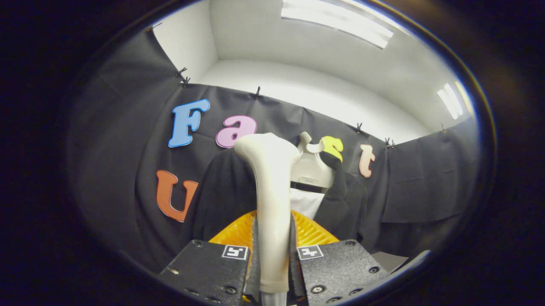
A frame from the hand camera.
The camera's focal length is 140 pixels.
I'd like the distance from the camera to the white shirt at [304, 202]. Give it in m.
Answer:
Approx. 0.252 meters
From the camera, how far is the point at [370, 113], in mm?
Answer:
Approx. 1105 millimeters
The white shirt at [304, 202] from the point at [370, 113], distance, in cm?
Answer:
Approx. 139.0 centimeters
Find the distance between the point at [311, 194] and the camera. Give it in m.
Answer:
Approx. 0.261 meters
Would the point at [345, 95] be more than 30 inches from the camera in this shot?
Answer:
Yes
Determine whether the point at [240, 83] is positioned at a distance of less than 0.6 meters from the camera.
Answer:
No
